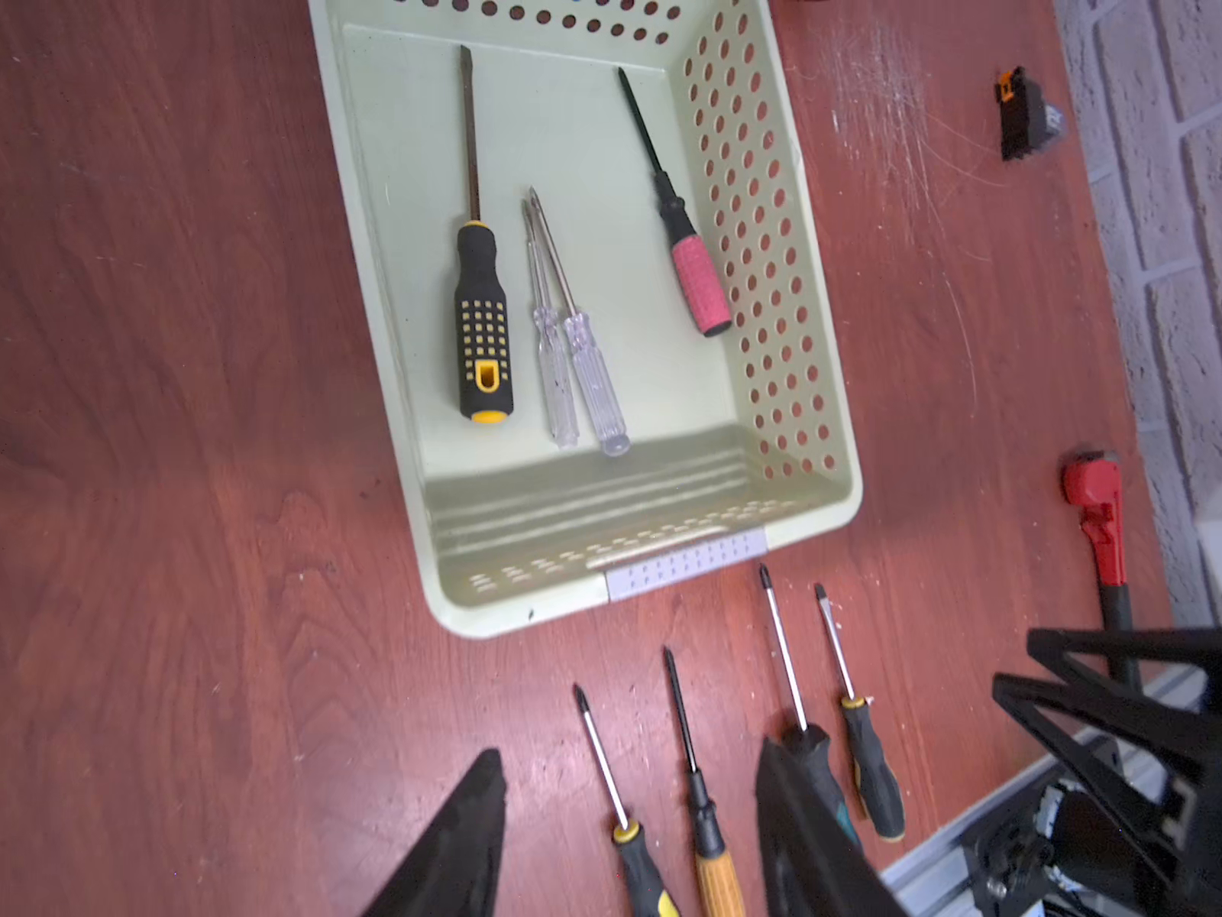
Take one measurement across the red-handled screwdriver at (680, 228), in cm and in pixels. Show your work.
True size ≈ 16.6 cm
Edge pixels: (622, 68), (718, 333)
Apparent size = √((718 - 622)² + (333 - 68)²) = 282 px
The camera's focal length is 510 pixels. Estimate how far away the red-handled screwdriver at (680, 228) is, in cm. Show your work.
Distance from the camera = focal length × true size / apparent size = 510 × 16.6 / 282 = 30.0 cm
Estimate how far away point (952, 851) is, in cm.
37.4
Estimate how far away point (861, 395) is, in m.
0.38
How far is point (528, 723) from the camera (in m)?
0.27
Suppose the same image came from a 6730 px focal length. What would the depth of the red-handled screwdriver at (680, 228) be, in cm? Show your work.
Distance from the camera = focal length × true size / apparent size = 6730 × 16.6 / 282 = 396.2 cm
